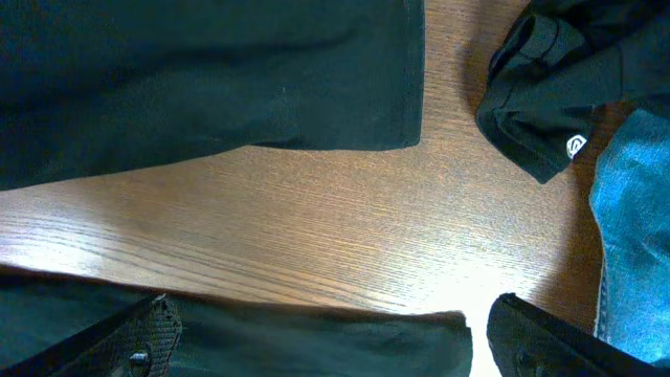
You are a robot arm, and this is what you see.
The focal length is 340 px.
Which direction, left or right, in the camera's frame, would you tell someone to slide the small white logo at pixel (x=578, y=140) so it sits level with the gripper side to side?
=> Left
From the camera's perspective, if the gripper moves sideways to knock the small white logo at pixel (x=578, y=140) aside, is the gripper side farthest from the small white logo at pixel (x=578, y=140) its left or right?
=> Left
